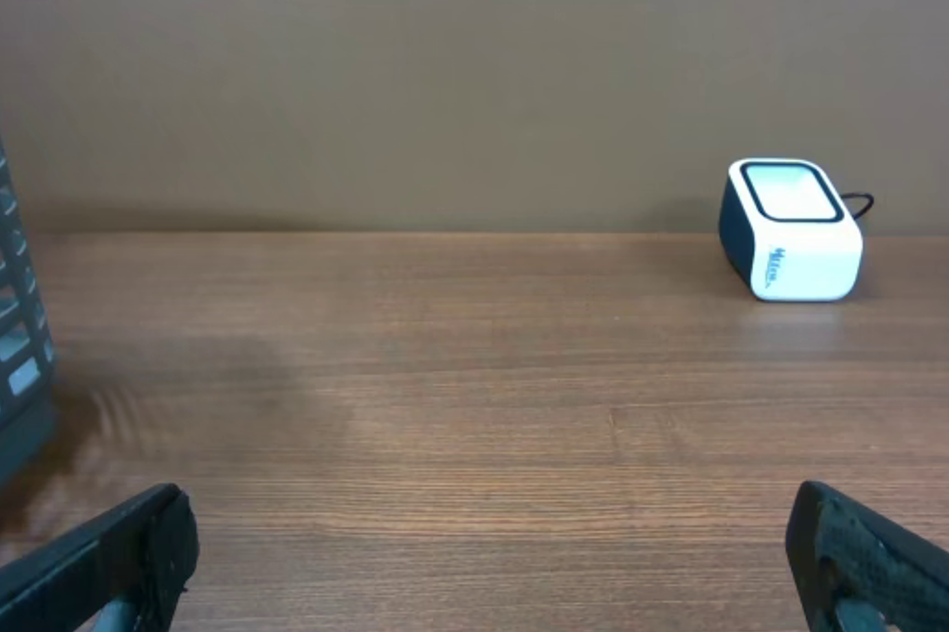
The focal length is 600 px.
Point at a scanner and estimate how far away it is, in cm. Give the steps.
Pixel: (790, 232)
Endpoints: (720, 217), (864, 246)
Size in pixels = sqrt((864 - 720)^2 + (246 - 217)^2) = 147 px
Real size ≈ 11.7 cm
Depth = focal length * real size / size in pixels = 600 * 11.7 / 147 = 47.8 cm
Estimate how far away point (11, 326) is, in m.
0.312
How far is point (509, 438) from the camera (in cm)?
35.3
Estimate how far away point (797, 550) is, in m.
0.093
